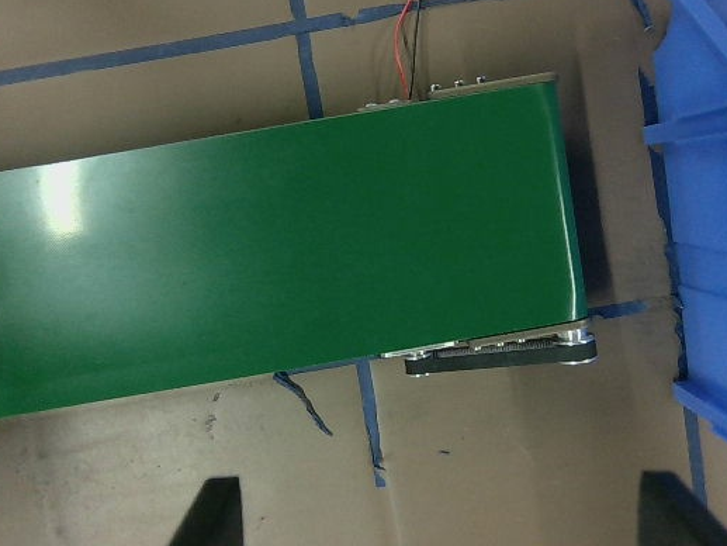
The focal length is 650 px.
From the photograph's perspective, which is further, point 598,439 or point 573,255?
point 598,439

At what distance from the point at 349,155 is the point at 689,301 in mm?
266

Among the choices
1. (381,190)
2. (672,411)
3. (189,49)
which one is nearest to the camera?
(381,190)

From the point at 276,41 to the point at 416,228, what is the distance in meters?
0.173

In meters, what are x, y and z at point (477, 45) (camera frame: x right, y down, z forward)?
(0.081, -0.161, 0.457)

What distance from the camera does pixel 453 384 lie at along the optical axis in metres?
0.487

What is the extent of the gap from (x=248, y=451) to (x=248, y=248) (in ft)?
0.565

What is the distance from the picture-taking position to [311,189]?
40.0cm

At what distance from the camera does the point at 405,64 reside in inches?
18.03

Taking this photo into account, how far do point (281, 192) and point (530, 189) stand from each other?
15.3 centimetres

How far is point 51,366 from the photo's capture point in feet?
1.352

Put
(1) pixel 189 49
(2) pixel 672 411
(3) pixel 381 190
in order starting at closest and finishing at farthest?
(3) pixel 381 190 < (1) pixel 189 49 < (2) pixel 672 411

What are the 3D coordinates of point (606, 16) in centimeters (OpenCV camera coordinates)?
(17.3, -18.3, 45.4)

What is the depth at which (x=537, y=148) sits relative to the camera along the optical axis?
15.62 inches

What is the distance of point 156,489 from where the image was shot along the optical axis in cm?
49.6

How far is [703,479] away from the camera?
0.496m

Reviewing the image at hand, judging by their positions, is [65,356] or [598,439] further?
[598,439]

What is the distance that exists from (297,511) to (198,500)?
38.6cm

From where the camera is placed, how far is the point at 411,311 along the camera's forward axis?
1.336ft

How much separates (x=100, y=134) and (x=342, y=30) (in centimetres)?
18.5

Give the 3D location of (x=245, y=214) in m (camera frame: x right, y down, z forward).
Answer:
(-0.072, -0.036, 0.402)

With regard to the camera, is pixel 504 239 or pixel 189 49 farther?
pixel 189 49

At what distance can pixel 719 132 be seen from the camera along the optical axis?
360 mm
